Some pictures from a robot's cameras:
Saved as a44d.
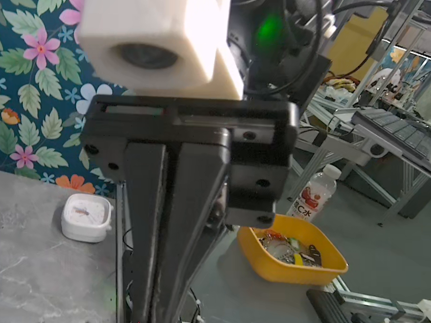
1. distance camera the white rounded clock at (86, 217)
Around 56.6 cm
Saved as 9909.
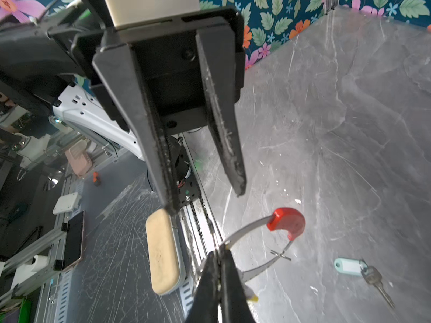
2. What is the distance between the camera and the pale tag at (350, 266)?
Around 31.3 cm
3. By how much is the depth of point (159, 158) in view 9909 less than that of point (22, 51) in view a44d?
48.7 cm
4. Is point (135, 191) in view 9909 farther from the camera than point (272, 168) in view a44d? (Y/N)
Y
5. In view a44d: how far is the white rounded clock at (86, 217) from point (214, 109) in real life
Around 49.4 cm
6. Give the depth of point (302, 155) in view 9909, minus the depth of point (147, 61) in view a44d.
34.7 cm
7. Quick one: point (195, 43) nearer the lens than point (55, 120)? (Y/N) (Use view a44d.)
Y
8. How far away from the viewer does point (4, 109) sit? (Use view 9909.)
Around 62.2 cm
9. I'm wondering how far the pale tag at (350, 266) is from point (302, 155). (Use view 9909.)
Around 22.3 cm
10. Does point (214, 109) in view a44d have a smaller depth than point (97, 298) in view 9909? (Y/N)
Y
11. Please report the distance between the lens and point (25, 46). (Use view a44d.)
Around 56.2 cm
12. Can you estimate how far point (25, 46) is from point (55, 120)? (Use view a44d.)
Around 15.5 cm
